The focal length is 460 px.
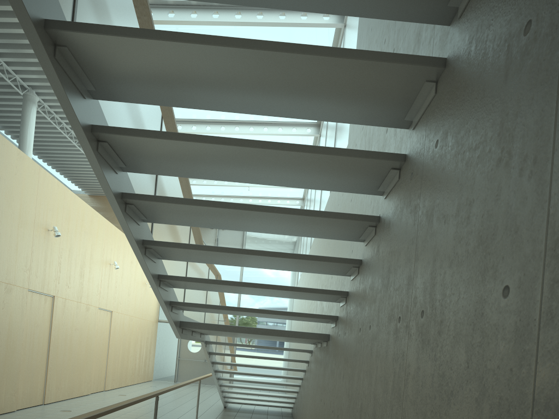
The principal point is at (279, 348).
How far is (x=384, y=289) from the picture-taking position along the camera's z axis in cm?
244

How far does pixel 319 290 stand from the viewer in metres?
3.68

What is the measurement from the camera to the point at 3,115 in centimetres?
864

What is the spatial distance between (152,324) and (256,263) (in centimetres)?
1290

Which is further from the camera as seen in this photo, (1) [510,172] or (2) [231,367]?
(2) [231,367]

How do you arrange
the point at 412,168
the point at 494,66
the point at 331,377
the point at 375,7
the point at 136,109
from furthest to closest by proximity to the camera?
the point at 331,377 > the point at 136,109 > the point at 412,168 > the point at 375,7 > the point at 494,66

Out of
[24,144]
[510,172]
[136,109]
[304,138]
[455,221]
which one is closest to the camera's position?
[510,172]

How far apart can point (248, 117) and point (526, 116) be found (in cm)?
941

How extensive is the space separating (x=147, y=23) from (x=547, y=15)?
226cm

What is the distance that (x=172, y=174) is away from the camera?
267cm

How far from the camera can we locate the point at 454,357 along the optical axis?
55.9 inches

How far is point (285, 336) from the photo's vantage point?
4.67 metres

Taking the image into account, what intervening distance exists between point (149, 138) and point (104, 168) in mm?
353

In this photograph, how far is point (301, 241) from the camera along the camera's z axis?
1483cm

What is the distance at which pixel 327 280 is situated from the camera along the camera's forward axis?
5.40 m

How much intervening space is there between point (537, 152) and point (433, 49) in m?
1.21

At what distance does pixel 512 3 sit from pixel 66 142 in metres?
10.5

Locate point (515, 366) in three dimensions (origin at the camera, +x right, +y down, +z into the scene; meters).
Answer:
(0.54, 0.04, 1.06)

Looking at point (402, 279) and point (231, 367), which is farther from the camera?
point (231, 367)

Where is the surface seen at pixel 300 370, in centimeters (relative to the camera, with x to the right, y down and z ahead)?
(34, 35, 749)

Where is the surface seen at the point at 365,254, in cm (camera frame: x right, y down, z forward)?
(57, -62, 308)

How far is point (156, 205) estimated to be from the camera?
277 cm

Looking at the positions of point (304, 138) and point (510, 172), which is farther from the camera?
point (304, 138)
